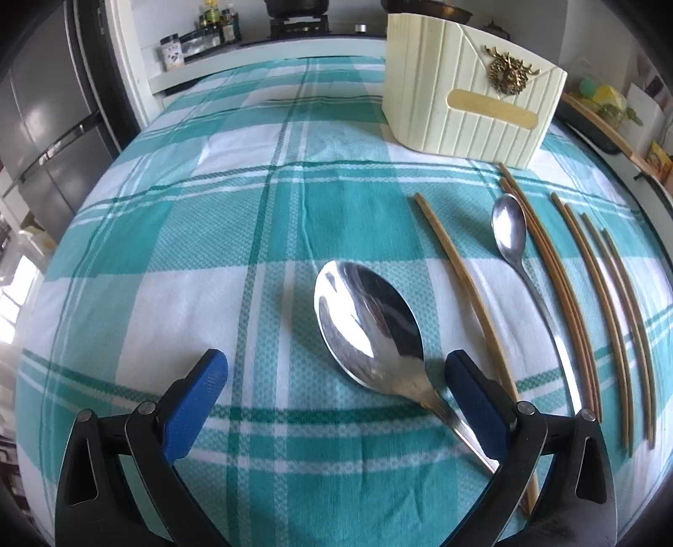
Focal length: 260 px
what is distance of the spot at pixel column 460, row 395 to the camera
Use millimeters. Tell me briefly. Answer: About 88 millimetres.
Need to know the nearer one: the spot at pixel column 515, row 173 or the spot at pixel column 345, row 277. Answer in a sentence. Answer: I'd say the spot at pixel column 345, row 277.
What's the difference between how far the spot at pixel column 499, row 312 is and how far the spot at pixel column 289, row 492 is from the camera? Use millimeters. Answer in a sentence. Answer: It's 41 millimetres deeper.
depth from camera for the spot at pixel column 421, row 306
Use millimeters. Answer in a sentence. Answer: The depth is 123 millimetres.
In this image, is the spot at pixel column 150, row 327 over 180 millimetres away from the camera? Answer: no
